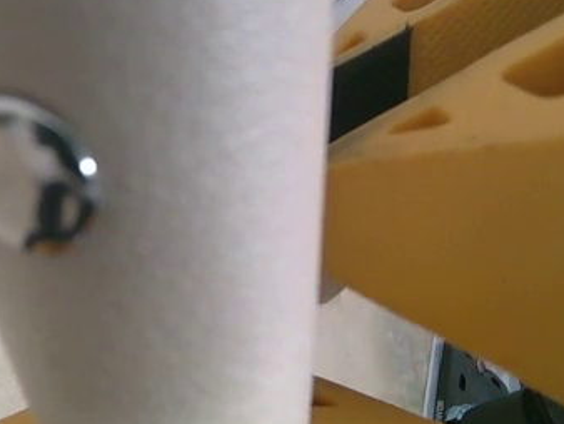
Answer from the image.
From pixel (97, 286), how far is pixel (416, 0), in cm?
Somewhere around 7.4 cm.
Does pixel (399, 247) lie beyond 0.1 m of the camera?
No
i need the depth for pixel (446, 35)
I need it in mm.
Approximately 89 mm.
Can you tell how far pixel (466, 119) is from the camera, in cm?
Around 6.6 cm.
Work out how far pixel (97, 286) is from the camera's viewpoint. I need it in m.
I'd say 0.044 m.
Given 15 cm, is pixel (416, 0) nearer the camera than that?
Yes
